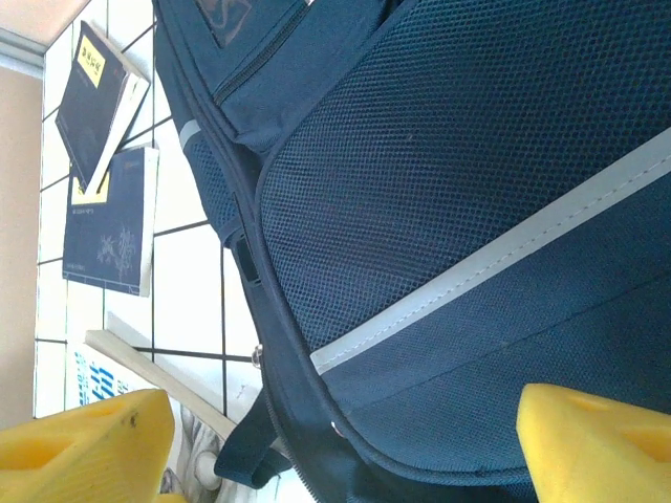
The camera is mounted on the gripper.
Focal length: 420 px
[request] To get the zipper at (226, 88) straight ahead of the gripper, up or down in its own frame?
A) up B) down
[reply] A
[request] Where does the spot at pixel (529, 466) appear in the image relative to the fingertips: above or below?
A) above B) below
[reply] B
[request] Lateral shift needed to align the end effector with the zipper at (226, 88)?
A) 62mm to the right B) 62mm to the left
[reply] B
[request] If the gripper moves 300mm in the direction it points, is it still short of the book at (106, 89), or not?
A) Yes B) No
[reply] A
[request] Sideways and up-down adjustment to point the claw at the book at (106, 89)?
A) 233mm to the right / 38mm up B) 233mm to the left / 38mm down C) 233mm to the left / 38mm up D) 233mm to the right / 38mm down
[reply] C
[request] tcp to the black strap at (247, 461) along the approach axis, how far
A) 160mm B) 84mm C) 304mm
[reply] B
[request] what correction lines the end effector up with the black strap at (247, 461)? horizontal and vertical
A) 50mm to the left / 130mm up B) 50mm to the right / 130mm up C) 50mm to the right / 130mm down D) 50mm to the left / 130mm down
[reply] D
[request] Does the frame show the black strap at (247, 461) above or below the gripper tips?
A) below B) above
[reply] A
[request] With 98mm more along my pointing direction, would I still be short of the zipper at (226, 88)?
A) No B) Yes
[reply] B
